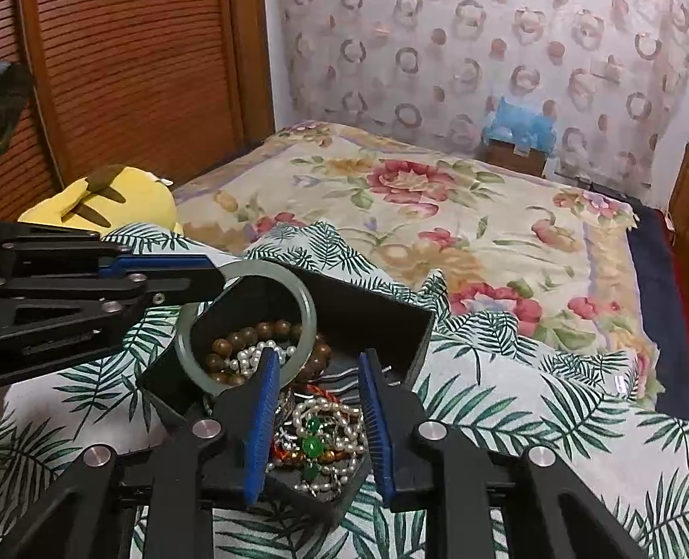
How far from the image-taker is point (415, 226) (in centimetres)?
88.6

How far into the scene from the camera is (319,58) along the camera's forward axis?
1.857 meters

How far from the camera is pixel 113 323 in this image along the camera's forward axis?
105 millimetres

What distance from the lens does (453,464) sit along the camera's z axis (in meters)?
0.070

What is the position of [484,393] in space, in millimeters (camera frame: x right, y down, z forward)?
(95, 77, 226)

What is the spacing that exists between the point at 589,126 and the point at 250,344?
1960 mm

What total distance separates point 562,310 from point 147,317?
2.361ft

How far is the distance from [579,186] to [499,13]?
3.240 ft

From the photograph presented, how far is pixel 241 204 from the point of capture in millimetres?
910

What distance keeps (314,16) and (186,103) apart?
48.40 inches

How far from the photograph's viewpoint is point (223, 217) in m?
0.851

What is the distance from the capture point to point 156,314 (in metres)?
0.287

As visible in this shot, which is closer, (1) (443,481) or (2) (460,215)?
(1) (443,481)

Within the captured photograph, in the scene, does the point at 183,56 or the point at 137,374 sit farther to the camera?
the point at 183,56

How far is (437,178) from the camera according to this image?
1.096m

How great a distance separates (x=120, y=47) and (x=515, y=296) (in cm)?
113.6

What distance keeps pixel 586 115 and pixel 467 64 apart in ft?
2.226

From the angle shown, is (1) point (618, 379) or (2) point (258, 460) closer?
(2) point (258, 460)

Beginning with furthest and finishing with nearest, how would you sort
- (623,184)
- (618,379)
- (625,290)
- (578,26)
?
(623,184) > (578,26) > (625,290) > (618,379)

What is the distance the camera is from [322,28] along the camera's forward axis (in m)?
1.724

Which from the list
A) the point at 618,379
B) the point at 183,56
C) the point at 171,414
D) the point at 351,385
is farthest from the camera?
the point at 183,56

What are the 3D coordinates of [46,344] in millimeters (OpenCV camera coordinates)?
(-90, 21, 83)

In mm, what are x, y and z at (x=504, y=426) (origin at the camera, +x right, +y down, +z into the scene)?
(105, 95, 207)
